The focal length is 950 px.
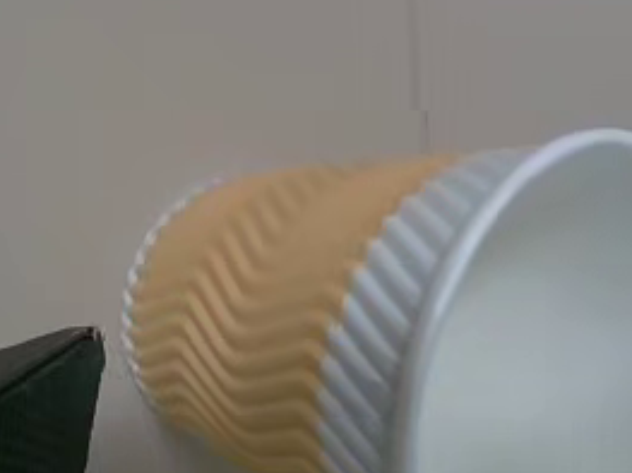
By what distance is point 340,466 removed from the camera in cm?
12.3

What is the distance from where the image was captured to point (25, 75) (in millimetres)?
164

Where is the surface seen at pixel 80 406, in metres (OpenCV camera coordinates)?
(-0.024, 0.018, 0.097)

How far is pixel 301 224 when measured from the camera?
0.468ft

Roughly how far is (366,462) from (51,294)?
0.257 ft

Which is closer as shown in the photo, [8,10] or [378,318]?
[378,318]

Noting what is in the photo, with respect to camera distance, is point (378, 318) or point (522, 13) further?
point (522, 13)

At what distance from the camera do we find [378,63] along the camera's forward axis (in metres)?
0.221

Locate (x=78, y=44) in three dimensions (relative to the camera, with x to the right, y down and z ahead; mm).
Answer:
(-42, -34, 170)

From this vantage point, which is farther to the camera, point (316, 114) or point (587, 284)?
point (316, 114)

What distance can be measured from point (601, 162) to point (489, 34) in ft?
0.402

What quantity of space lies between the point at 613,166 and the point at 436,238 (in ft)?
0.110

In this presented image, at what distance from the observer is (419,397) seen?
0.365 ft

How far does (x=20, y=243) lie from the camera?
0.547 ft

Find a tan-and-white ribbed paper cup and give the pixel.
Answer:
(431,382)

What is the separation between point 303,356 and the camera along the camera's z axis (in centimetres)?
12.8

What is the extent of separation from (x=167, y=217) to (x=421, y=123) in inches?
3.02

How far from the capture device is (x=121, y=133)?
6.98 inches
